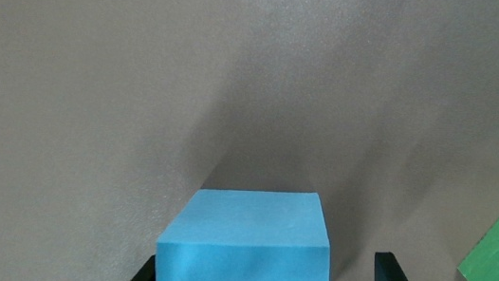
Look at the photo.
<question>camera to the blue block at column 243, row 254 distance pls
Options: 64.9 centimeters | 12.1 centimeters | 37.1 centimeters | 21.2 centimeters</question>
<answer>12.1 centimeters</answer>
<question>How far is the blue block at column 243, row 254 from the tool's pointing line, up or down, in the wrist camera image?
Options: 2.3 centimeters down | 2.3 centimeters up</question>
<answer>2.3 centimeters up</answer>
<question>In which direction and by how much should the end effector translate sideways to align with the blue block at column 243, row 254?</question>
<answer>0.7 centimeters to the left</answer>
